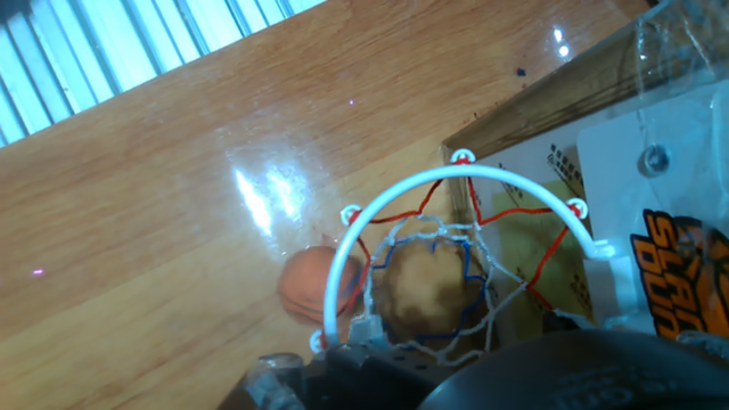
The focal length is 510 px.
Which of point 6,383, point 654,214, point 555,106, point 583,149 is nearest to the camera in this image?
point 654,214

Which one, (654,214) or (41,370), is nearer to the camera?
(654,214)

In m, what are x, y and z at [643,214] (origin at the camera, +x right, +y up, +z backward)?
(0.124, -0.003, -0.236)

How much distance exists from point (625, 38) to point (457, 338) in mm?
338

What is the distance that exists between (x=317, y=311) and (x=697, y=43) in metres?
0.383

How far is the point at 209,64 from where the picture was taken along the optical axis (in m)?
0.500

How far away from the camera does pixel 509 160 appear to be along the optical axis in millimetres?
386

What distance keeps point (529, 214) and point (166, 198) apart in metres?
0.331

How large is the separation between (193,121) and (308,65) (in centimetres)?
12.3

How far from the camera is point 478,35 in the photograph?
517mm

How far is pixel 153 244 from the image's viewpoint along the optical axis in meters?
0.489

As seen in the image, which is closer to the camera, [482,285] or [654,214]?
[654,214]

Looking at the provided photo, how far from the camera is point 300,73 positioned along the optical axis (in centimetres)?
50.5

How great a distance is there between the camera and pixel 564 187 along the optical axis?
323mm

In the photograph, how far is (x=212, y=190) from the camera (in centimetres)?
49.5

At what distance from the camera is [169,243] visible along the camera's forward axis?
0.490m

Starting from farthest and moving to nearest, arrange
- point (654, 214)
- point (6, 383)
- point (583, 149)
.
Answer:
point (6, 383) → point (583, 149) → point (654, 214)

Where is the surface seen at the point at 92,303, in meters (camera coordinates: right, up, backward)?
(-0.260, -0.089, -0.483)

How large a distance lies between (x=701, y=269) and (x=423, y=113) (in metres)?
0.337

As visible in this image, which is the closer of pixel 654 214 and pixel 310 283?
pixel 654 214

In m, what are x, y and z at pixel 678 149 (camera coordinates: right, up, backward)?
(0.124, 0.024, -0.210)

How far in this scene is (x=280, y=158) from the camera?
501 millimetres

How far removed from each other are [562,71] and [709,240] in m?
0.130
